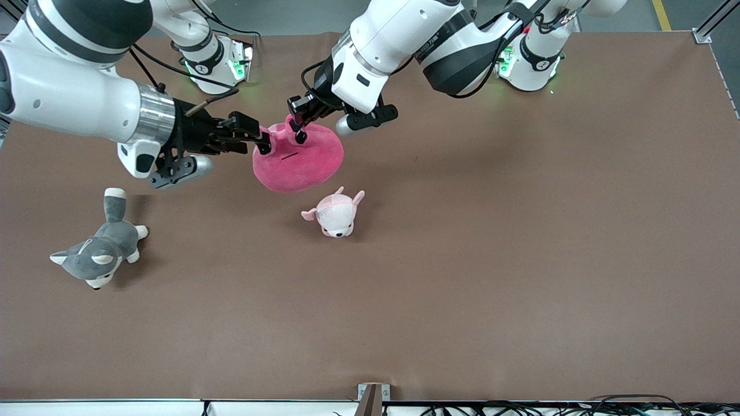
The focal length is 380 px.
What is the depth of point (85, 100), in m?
0.438
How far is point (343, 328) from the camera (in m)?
1.021
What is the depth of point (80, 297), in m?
1.060
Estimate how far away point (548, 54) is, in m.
1.134
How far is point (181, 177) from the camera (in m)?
0.546
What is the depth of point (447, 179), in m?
1.170
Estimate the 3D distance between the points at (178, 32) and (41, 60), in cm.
73.6
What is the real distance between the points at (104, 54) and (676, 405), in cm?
134.5
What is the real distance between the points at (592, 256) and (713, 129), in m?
0.627
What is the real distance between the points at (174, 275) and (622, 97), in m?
1.519
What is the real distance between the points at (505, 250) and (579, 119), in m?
0.524
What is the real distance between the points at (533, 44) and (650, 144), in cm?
49.8
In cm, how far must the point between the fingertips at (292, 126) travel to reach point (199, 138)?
17.5
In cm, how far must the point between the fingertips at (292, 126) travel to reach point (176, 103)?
20.0
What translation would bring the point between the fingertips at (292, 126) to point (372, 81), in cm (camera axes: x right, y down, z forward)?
14.7, -2.7, -17.2
